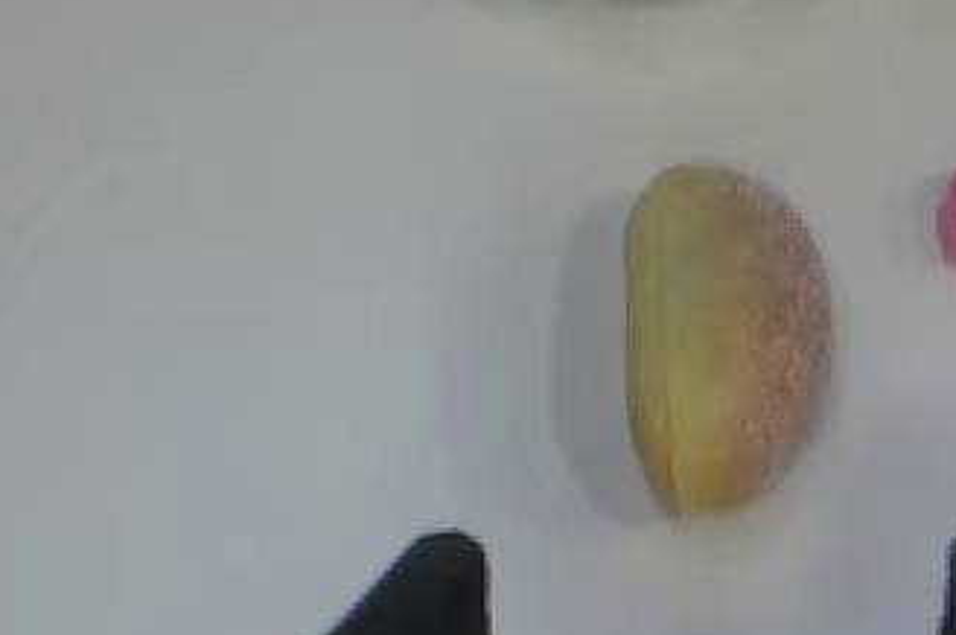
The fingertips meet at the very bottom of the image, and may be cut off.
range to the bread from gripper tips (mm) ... 280
